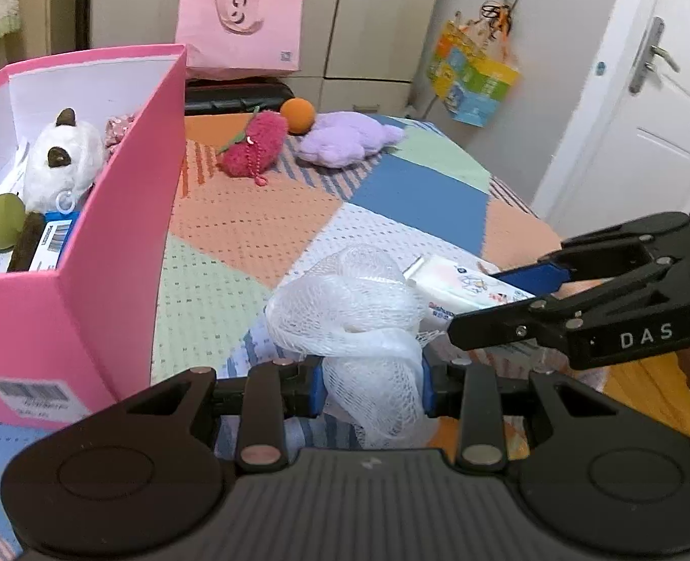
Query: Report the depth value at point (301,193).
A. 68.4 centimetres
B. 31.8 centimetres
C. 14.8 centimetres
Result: B
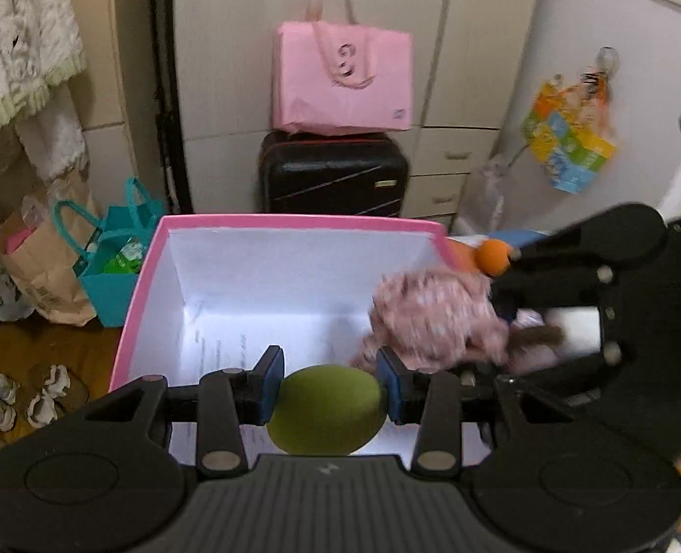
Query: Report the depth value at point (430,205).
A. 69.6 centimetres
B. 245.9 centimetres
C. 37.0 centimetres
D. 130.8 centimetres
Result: D
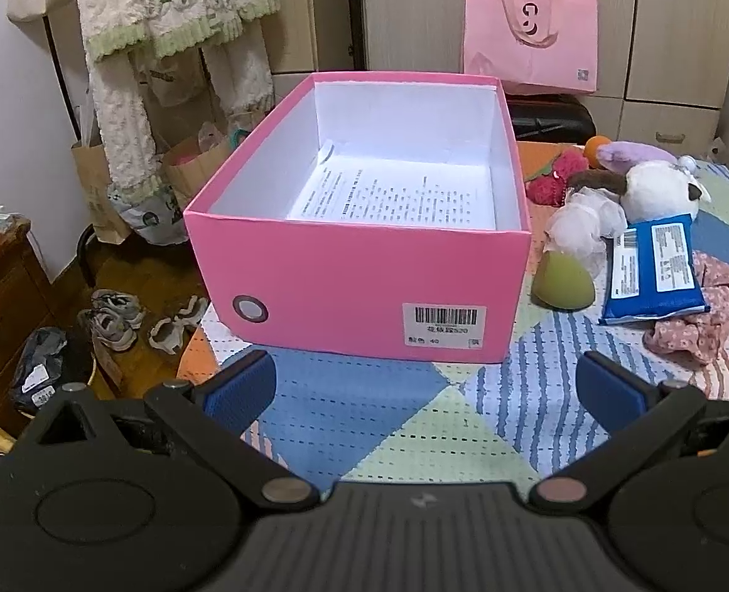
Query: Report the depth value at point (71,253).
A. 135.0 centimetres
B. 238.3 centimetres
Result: A
